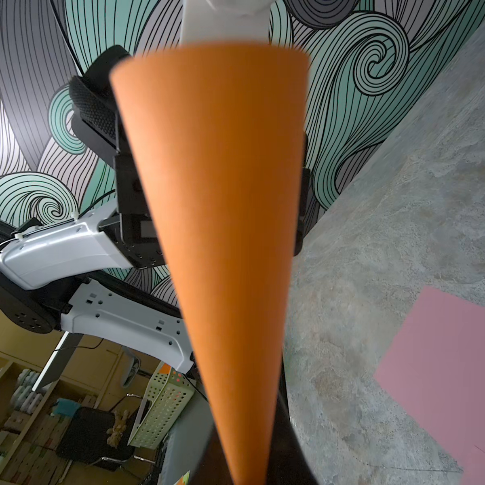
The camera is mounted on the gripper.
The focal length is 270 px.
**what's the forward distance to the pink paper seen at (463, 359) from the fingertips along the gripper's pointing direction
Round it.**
12 centimetres or so.

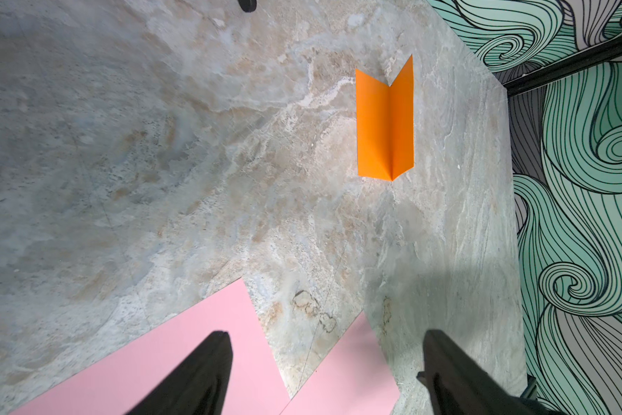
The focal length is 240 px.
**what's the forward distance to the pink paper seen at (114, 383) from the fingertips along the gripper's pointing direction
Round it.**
2 centimetres or so.

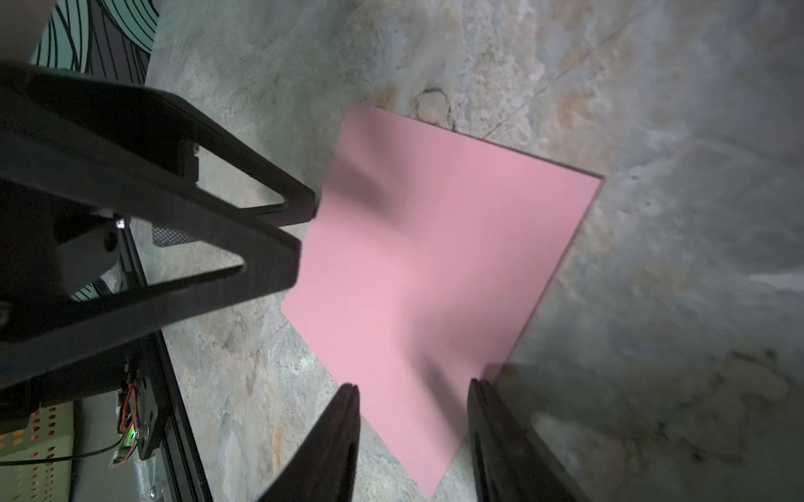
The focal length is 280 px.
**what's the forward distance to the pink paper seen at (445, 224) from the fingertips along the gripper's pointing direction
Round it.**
3 centimetres or so.

